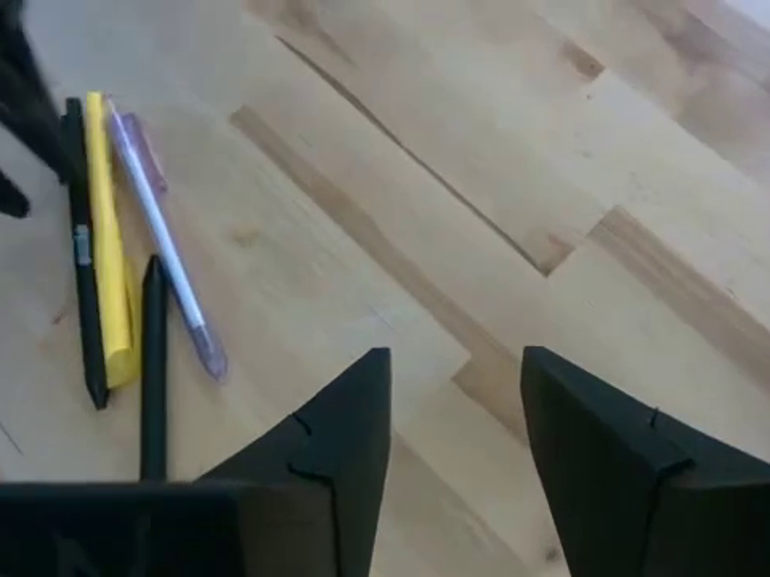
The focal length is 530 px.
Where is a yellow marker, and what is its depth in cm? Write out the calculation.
Pixel: (108, 250)
Endpoints: (89, 93), (124, 383)
Apparent span = sqrt((124 - 89)**2 + (383 - 93)**2) = 292 px
Actual span ~ 14.1 cm
Depth = focal length * actual span / apparent span = 530 * 14.1 / 292 = 25.6 cm
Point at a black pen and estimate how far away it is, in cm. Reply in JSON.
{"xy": [72, 122], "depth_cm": 25.0}
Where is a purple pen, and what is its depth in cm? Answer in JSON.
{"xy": [122, 122], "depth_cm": 25.2}
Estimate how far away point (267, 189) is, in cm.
24.3
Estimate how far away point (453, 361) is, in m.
0.217
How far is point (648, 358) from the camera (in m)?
0.210
